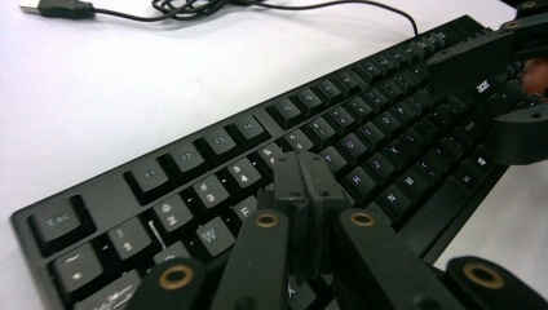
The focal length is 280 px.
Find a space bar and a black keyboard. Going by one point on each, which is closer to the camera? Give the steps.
Space bar: at (432, 217), depth ≈ 15.3 cm
Black keyboard: at (162, 209), depth ≈ 12.2 cm
Comparison: 12.2 < 15.3
Closer to the camera: black keyboard
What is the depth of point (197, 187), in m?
0.13
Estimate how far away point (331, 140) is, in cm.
16.8
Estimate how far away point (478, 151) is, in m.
0.19
